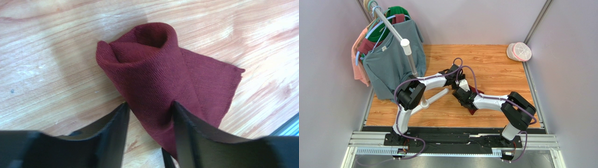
**Does the extended centerline of the gripper come within 0.8 inches of the napkin at 154,69?**
No.

